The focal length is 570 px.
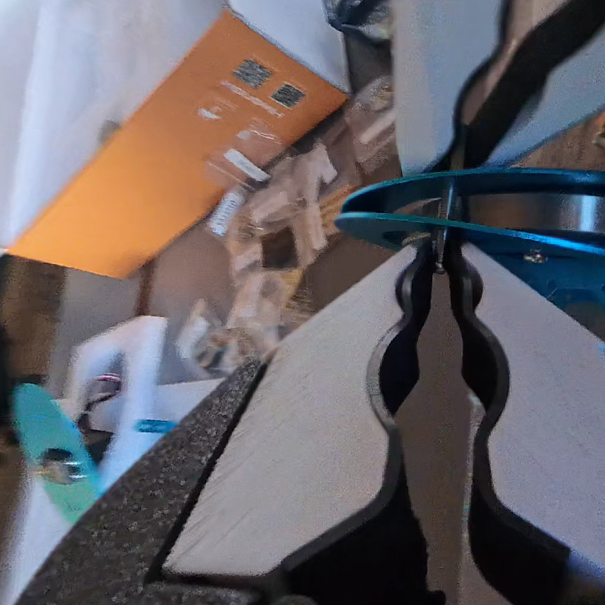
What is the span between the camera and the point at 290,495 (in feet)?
0.243

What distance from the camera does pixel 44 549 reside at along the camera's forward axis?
522 mm

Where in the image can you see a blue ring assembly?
(578, 211)

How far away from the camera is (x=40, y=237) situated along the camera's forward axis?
481 millimetres

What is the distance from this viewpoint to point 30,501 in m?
0.568

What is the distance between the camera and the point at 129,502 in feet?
0.258

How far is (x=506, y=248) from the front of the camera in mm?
133

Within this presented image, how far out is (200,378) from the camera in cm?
41.3
